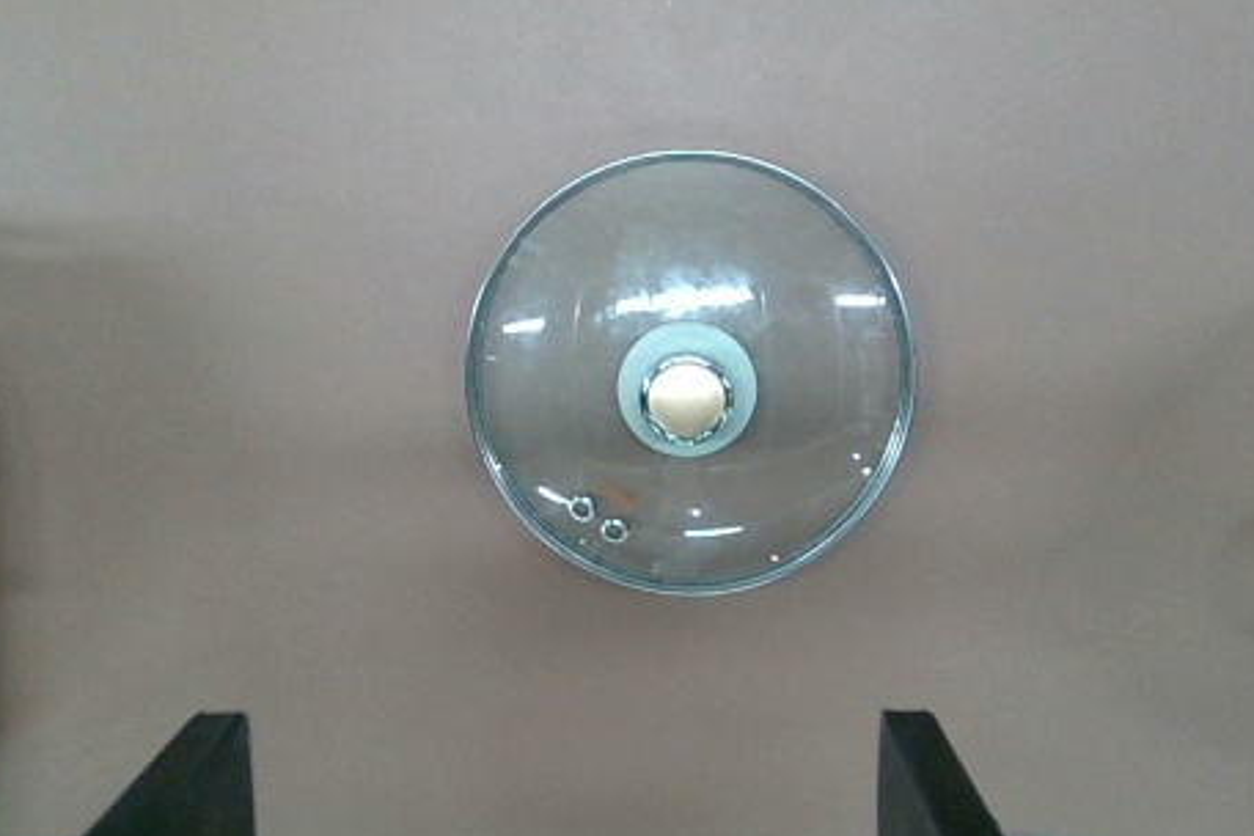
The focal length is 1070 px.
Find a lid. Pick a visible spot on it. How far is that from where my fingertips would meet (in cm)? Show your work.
Where the fingertips would meet: pixel (569, 736), depth ~ 16.4 cm
Lid: pixel (691, 347), depth ~ 56.3 cm
Ahead = object depth - fingertip depth = 56.3 - 16.4 = 39.9 cm
Right of the fingertips ~ 4.0 cm
Down from the fingertips ~ -5.5 cm
Straight-line distance = sqrt(ahead**2 + right**2 + down**2) = sqrt(39.9**2 + 4.0**2 + (-5.5)**2) = 40.5 cm
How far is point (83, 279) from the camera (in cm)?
58.5
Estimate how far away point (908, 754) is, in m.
0.135
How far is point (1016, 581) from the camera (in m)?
0.590
